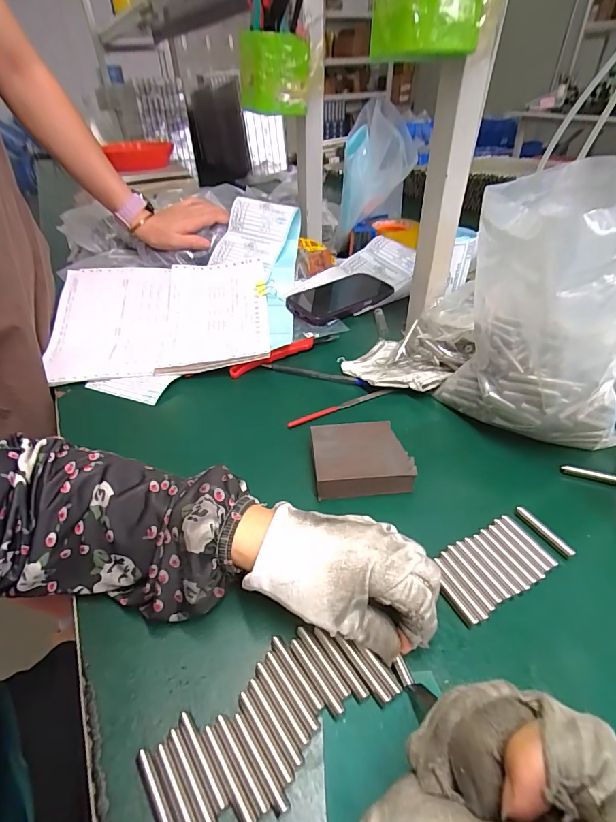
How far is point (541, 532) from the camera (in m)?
0.31
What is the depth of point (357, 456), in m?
0.35
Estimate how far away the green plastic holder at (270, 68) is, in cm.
54.2
